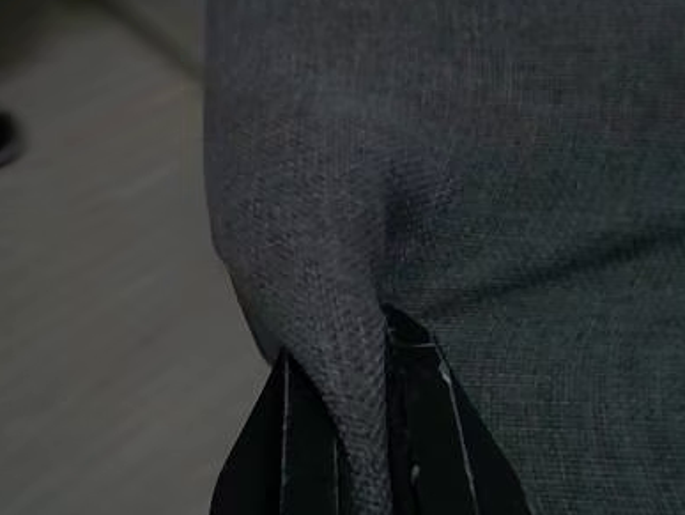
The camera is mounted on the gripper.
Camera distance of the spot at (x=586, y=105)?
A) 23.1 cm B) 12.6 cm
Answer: B
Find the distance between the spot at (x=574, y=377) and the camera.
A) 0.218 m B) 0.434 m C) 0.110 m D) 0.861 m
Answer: C
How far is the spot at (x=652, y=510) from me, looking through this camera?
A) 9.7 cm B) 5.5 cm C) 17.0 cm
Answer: A
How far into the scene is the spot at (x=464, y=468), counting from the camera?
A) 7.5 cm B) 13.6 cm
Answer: A
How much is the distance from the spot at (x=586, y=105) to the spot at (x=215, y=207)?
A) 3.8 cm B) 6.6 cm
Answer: B
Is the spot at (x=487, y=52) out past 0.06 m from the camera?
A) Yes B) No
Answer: A
